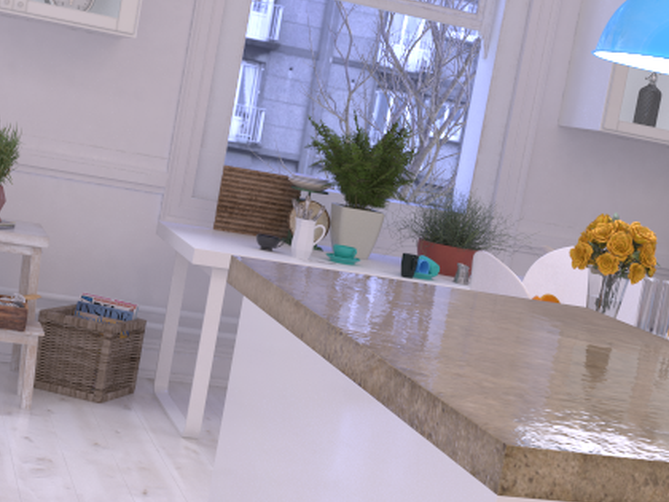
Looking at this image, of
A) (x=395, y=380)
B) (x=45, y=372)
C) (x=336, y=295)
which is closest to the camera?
(x=395, y=380)

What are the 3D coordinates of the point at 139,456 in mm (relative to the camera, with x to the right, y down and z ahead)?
(-579, 613, 4253)

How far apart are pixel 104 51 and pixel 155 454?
1.68 meters

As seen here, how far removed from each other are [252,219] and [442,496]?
12.8ft

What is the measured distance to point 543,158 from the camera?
5.80 meters

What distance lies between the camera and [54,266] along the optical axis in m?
5.33

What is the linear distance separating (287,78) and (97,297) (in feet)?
13.2

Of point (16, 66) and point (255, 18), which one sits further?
point (255, 18)

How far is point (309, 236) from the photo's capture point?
4663 mm

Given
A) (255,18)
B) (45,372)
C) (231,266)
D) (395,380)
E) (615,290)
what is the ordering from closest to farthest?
1. (395,380)
2. (231,266)
3. (615,290)
4. (45,372)
5. (255,18)

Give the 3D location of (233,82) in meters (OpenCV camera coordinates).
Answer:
(-0.38, -0.64, 5.45)

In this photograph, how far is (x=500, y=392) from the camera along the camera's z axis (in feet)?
4.77

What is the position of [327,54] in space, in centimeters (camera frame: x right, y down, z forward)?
(-4, -123, 893)

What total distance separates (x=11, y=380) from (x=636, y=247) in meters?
2.31

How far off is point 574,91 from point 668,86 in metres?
0.40

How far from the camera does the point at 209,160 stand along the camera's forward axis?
5465 mm

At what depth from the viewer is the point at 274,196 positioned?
17.0 ft

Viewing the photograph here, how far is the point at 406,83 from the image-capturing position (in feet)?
24.4

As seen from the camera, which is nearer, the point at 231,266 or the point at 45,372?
the point at 231,266

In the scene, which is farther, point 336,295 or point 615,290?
point 615,290

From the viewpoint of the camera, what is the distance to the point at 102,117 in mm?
5301

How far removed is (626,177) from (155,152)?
198 cm

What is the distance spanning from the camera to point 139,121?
5.34m
